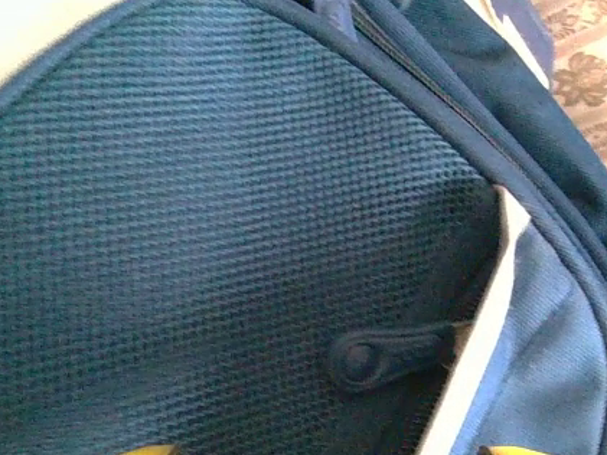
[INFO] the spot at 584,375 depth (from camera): 0.139 m.
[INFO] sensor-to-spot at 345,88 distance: 0.137 m.
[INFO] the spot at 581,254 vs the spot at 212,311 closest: The spot at 212,311.
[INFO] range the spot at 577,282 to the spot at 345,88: 0.080 m.
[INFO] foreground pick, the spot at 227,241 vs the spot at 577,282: The spot at 227,241.
